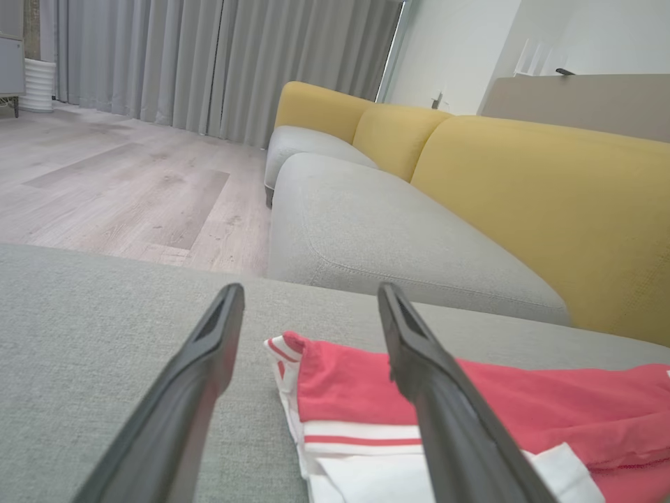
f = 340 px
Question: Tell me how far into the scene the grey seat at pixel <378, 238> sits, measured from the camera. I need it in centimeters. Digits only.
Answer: 64.4

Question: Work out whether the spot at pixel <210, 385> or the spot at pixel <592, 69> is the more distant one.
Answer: spot at pixel <592, 69>

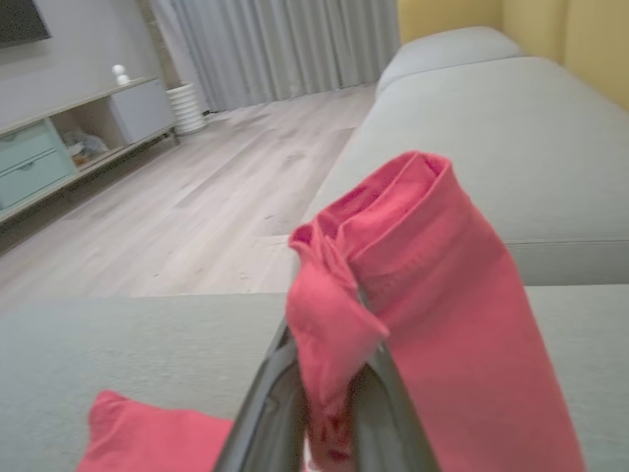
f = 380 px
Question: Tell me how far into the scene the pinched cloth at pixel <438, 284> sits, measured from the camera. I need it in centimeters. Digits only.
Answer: 10.3

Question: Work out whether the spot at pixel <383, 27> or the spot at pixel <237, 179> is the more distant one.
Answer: spot at pixel <383, 27>

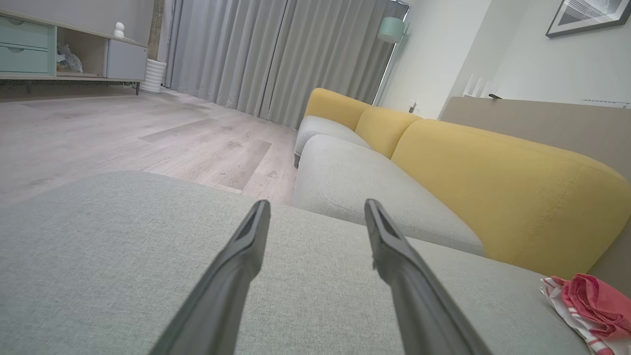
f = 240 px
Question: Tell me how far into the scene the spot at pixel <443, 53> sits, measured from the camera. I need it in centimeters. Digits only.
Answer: 199.8

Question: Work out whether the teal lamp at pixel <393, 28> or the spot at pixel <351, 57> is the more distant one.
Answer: spot at pixel <351, 57>

